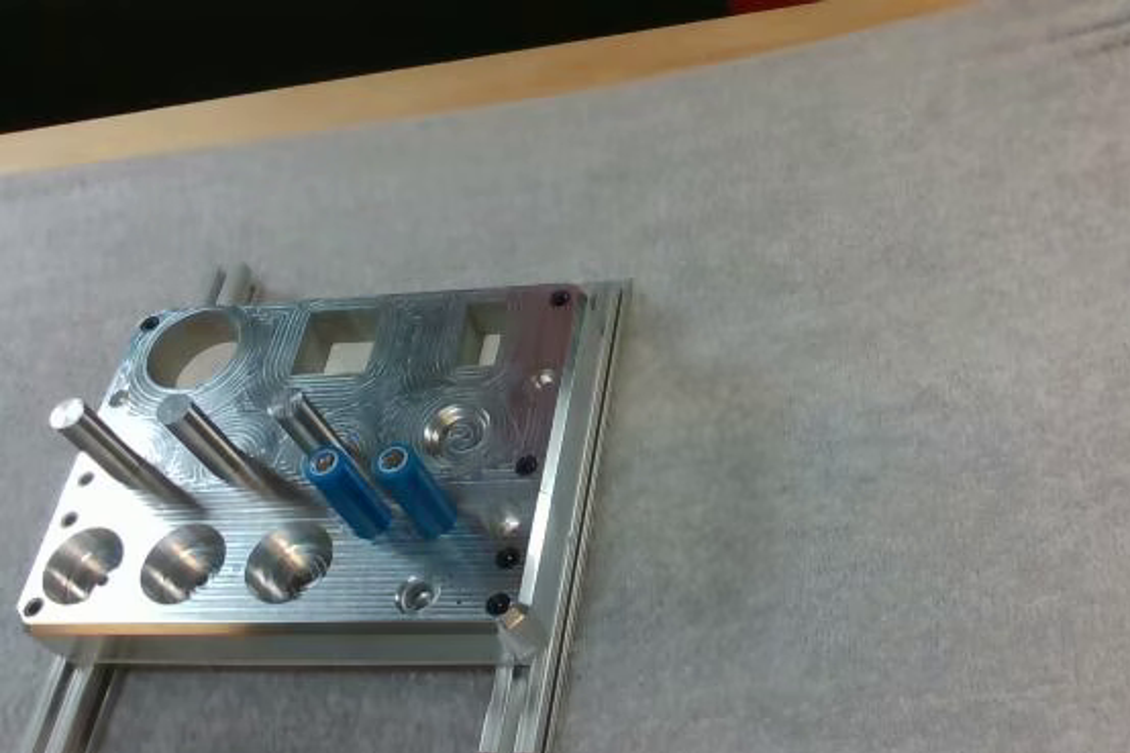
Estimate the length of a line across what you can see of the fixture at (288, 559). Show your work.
Real size: about 24.6 cm
Edges: (39, 548), (579, 572)
Size in pixels = sqrt((579 - 39)^2 + (572 - 548)^2) = 541 px
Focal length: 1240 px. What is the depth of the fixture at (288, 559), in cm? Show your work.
Depth = focal length * real size / size in pixels = 1240 * 24.6 / 541 = 56.4 cm
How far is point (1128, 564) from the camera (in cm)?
51.7
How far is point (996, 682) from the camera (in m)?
0.502
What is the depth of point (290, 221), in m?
0.741
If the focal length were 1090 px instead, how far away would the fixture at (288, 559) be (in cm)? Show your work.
Depth = focal length * real size / size in pixels = 1090 * 24.6 / 541 = 49.6 cm
